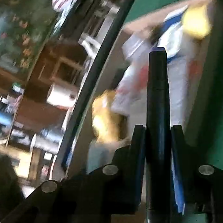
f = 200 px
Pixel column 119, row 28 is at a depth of 44 centimeters.
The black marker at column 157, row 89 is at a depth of 12 centimeters.
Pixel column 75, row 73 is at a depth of 272 centimeters.
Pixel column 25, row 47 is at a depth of 254 centimeters.
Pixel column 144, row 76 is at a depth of 24 centimeters.
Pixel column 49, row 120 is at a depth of 266 centimeters.
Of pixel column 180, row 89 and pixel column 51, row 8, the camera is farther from pixel column 51, row 8.
